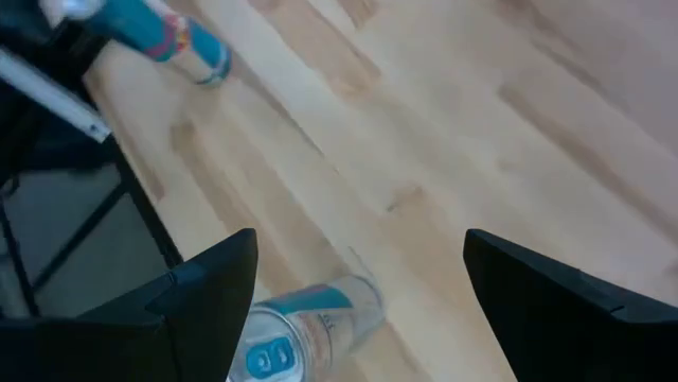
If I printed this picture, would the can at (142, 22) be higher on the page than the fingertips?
Yes.

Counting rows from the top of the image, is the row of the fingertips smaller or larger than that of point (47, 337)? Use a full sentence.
The row number is smaller for the fingertips.

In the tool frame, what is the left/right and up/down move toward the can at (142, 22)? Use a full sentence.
To line the gripper up with the can at (142, 22) in its own frame, it should move 0.167m to the left and 0.084m up.

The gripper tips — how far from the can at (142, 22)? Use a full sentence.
Measured at the fingertips, my distance to the can at (142, 22) is 0.279m.

